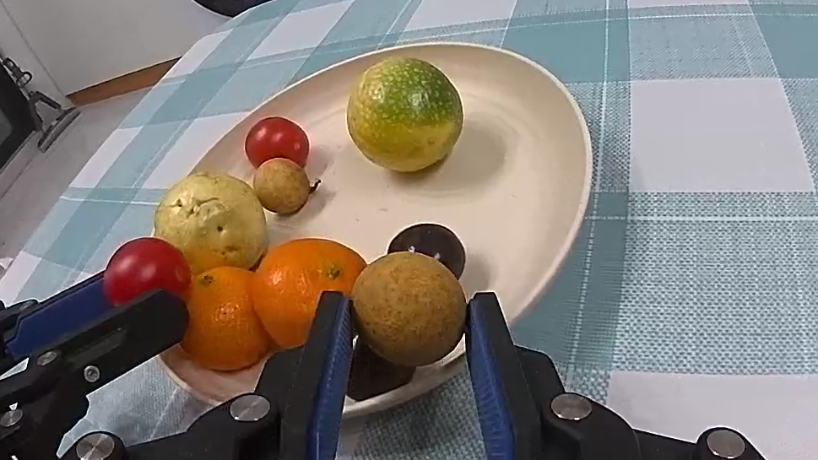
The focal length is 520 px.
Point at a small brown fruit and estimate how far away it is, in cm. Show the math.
Pixel: (282, 186)
Endpoints: (253, 174), (308, 198)
Size in pixels = sqrt((308 - 253)^2 + (198 - 174)^2) = 60 px
True size ≈ 2.7 cm
Distance from the camera = focal length * true size / size in pixels = 520 * 2.7 / 60 = 23.4 cm
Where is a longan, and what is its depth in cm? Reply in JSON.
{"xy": [409, 308], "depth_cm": 11.1}
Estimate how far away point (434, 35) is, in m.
0.33
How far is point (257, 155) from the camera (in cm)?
24.3
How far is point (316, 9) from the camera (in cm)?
44.4
